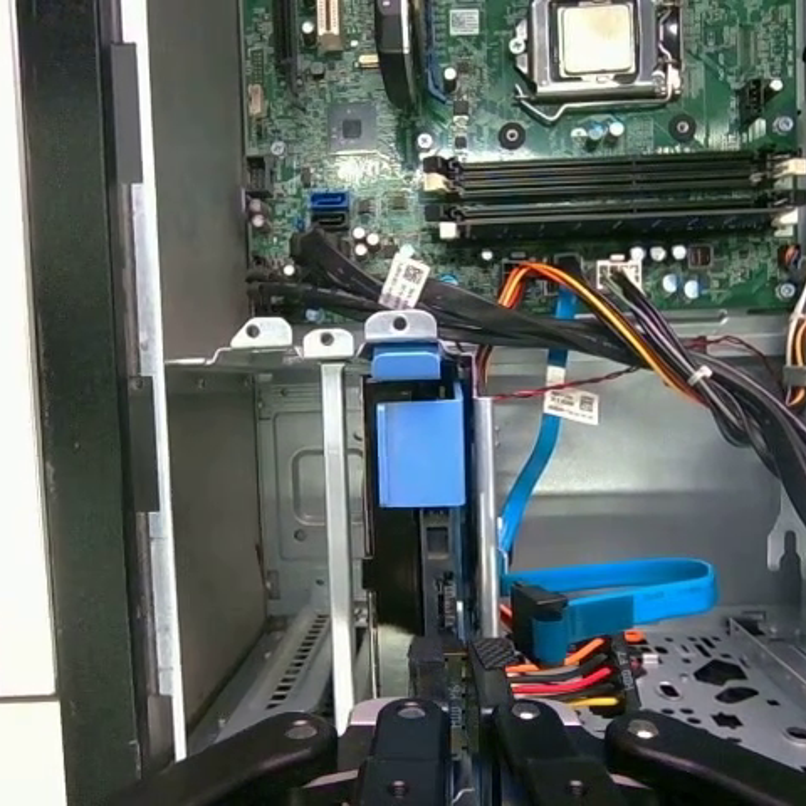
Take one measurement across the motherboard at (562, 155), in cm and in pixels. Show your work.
True size ≈ 23.9 cm
Opposite edges: (245, 155), (798, 155)
Size in pixels = 798 − 245 = 553 px
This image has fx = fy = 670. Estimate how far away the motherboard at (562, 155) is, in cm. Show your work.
Depth = focal length × true size ÷ size in pixels = 670 × 23.9 ÷ 553 = 29.0 cm
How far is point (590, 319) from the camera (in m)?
0.26
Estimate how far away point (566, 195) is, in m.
0.29
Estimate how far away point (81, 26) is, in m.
0.15
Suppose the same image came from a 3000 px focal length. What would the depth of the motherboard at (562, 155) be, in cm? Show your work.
Depth = focal length × true size ÷ size in pixels = 3000 × 23.9 ÷ 553 = 129.7 cm
